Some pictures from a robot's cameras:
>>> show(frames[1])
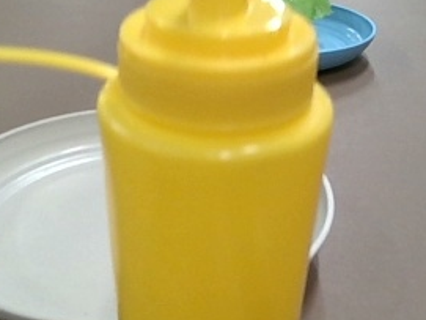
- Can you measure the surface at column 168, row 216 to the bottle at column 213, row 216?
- about 0.8 centimeters
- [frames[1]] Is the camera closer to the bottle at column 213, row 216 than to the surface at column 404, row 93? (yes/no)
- yes
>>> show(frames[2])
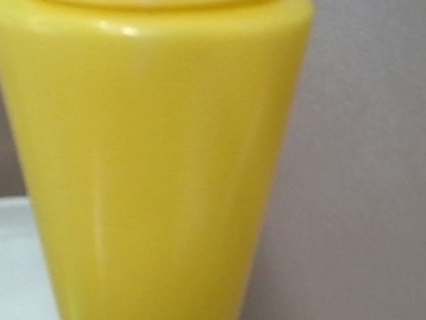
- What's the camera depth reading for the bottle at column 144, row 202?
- about 7.3 centimeters
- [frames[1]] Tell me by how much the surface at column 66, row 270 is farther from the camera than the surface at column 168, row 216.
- about 16.4 centimeters
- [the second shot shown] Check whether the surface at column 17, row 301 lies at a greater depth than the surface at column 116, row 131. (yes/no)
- yes
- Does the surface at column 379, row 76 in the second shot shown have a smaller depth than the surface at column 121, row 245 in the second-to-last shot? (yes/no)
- no
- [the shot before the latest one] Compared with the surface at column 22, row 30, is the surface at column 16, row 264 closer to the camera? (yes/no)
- yes
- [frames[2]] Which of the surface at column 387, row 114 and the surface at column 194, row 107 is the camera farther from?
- the surface at column 387, row 114
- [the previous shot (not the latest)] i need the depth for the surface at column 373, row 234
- about 31.9 centimeters
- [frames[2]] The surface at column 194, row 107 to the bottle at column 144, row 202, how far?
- about 1.3 centimeters
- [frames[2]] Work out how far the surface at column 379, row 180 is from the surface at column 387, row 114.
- about 3.0 centimeters
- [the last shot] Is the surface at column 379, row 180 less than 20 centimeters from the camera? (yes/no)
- no
